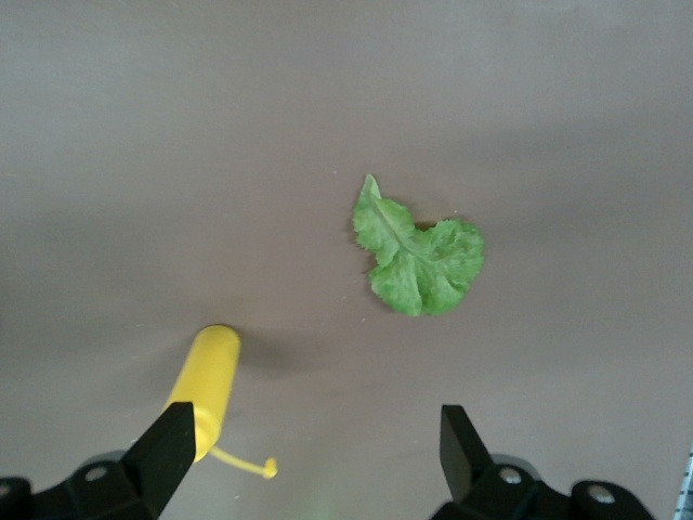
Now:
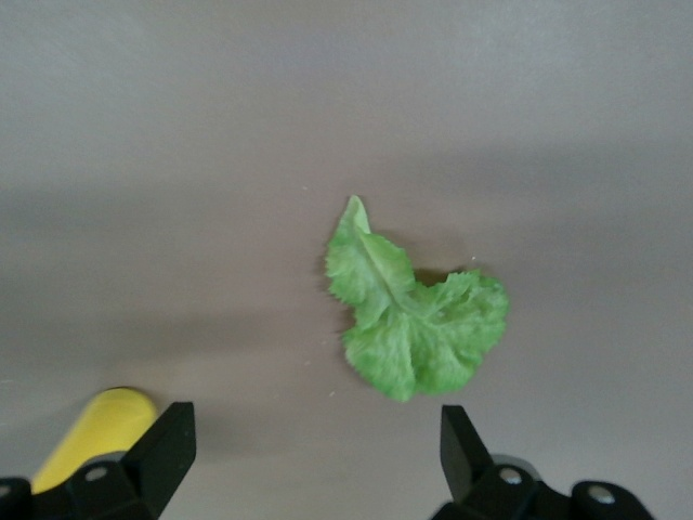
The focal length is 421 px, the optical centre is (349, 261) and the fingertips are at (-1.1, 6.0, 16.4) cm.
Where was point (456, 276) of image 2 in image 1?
[442, 223]
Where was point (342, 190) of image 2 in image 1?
[361, 171]
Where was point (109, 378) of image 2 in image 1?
[207, 319]
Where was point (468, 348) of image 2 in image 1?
[458, 277]
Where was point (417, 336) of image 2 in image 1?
[420, 271]
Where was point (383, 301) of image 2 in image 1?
[395, 246]
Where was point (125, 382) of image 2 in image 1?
[218, 321]
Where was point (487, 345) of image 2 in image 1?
[472, 274]
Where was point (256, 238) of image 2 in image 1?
[303, 210]
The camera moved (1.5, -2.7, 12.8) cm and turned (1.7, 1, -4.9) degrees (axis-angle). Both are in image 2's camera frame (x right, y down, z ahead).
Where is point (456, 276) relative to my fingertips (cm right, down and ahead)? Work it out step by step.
Match in image 1: (442, 223)
Lens distortion: small
Corrected for the turn = (442, 223) rotated by (-1.7, -1, 4.9) degrees = (437, 243)
Disparity in y = 243 − 276 = -33 px
Pixels from centre = 243 − 261 = -18 px
Depth = (focal length × move down − pixels from centre × move ahead) / disparity = (421 × (-2.7) − (-18) × 12.8) / (-33) = (-1136.7 − (-230.4)) / (-33) = -906.3 / (-33) = 27.5 cm
Right of the camera = (x − centre x) × depth / focal length = (456 − 349) × 27.5 / 421 = 7.0 cm
Down from the camera = (y − centre y) × depth / focal length = (276 − 261) × 27.5 / 421 = 1.0 cm
From the fingertips = (right, down, depth) − fingertips = (7.0, 1.0, 27.5) − (-1.1, 6.0, 16.4) = (8.1, -5.0, 11.1) cm
Between the fingers? no
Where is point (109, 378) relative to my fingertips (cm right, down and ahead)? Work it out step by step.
Match in image 1: (207, 319)
Lens distortion: small
Corrected for the turn = (207, 319) rotated by (-1.7, -1, 4.9) degrees = (193, 319)
Disparity in x = 193 − 109 = 84 px
Pixels from centre = 193 − 349 = -156 px
Depth = (focal length × move right − pixels from centre × move ahead) / disparity = (421 × 1.5 − (-156) × 12.8) / 84 = (631.5 − (-1996.8)) / 84 = 2628.3 / 84 = 31.3 cm
Right of the camera ≈ -18.0 cm
Down from the camera ≈ 8.8 cm
From the fingertips = (right, down, depth) − fingertips = (-18.0, 8.8, 31.3) − (-1.1, 6.0, 16.4) = (-16.9, 2.8, 14.9) cm
Between the fingers? no
